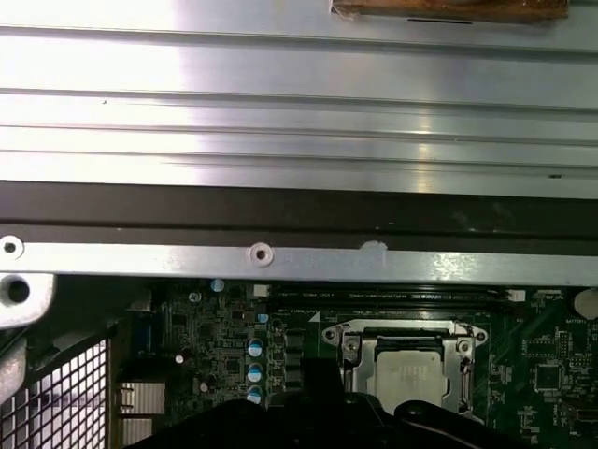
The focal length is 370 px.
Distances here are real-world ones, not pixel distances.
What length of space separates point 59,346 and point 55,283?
0.178 feet

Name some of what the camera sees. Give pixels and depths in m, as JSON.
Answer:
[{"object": "cpu", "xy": [407, 369], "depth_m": 0.219}]

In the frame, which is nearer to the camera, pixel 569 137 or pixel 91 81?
pixel 91 81

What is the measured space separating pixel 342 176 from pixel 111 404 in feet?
0.628

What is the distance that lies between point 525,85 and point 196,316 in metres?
0.270

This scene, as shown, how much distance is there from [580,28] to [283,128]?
21.7 centimetres

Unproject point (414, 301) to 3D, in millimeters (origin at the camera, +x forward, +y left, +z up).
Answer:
(225, -71, -44)

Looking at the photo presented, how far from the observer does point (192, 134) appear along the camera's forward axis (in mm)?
250

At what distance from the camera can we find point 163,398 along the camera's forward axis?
0.194m

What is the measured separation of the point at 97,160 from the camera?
0.242 meters

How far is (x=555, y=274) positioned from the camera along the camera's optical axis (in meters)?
0.077

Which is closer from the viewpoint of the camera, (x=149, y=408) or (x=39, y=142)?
(x=149, y=408)

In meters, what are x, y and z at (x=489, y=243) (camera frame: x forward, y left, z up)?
(0.076, -0.040, -0.003)

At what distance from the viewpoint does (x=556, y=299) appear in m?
0.231

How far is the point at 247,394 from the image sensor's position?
22.2 centimetres

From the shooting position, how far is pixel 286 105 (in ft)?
0.824

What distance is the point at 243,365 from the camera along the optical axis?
0.732ft

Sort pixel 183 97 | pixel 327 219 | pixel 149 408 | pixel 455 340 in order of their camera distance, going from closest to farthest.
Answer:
pixel 327 219 → pixel 149 408 → pixel 455 340 → pixel 183 97
